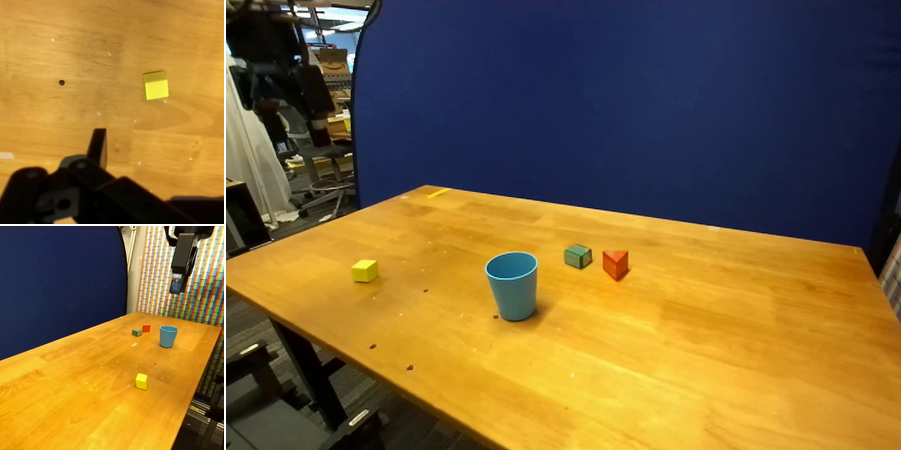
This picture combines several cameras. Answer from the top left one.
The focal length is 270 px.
Input: Looking at the yellow block seen at column 156, row 87, how wide is it, in centimeters?
Output: Approximately 3.5 cm
